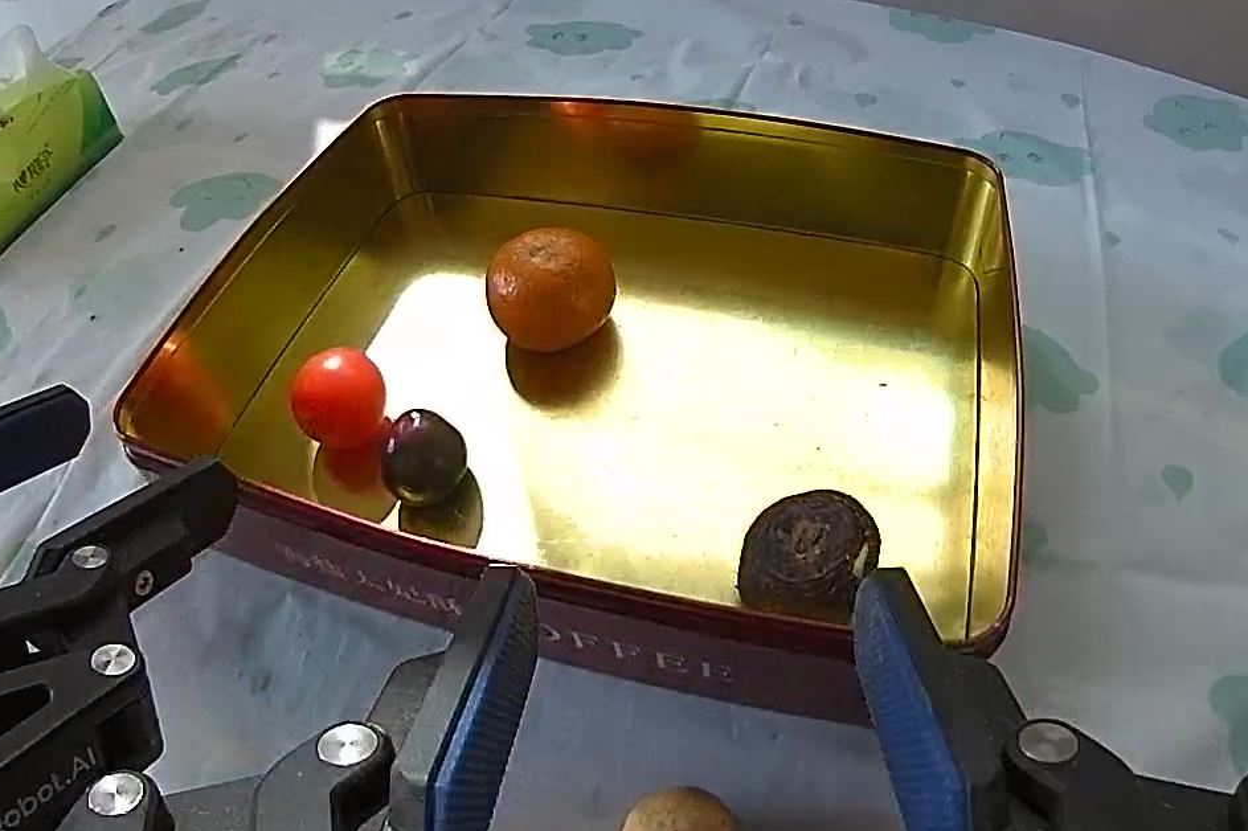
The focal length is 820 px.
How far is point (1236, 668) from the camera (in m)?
0.181
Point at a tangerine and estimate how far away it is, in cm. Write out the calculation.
Location: (548, 283)
Edges: (486, 289), (616, 289)
Apparent size = 616 - 486 = 130 px
Physical size: about 4.1 cm
Depth = focal length * physical size / apparent size = 820 * 4.1 / 130 = 25.9 cm
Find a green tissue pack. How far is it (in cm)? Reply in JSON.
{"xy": [33, 122], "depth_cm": 32.6}
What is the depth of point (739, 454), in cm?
23.7
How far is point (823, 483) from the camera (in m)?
0.230
